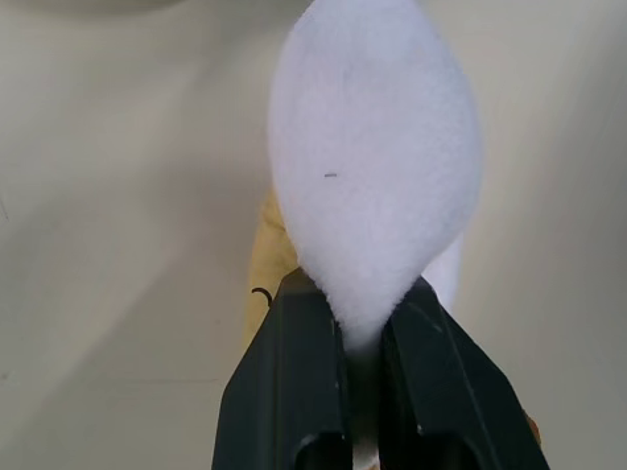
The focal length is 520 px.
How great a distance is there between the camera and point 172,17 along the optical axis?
15.1cm

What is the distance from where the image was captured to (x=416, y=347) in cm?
6.4

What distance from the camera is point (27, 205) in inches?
4.66

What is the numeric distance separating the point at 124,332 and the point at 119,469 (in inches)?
1.05

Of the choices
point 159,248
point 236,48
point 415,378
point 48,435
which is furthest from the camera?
point 236,48

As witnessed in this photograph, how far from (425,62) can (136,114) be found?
8.6cm

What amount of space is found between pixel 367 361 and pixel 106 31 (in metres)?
0.125

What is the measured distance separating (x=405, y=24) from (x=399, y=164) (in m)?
0.023

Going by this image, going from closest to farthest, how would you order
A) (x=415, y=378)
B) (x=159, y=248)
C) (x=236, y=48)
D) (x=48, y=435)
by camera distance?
(x=415, y=378) → (x=48, y=435) → (x=159, y=248) → (x=236, y=48)

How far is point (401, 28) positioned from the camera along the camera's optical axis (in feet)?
0.255

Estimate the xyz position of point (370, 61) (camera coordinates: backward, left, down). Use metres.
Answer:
(-0.075, -0.008, -0.025)

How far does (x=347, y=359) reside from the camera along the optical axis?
6.8 centimetres

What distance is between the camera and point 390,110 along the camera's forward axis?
0.241ft

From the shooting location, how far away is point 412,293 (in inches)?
2.74

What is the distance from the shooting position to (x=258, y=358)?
0.208ft

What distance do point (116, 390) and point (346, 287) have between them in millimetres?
61

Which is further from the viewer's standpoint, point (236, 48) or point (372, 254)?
point (236, 48)

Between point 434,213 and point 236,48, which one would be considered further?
point 236,48

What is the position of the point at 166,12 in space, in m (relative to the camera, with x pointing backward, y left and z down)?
(-0.151, 0.044, -0.066)

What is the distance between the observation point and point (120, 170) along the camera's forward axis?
0.126 m

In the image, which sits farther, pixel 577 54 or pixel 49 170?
pixel 577 54

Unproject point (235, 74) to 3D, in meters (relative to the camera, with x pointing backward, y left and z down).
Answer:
(-0.146, 0.022, -0.045)

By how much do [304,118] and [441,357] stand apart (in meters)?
0.038
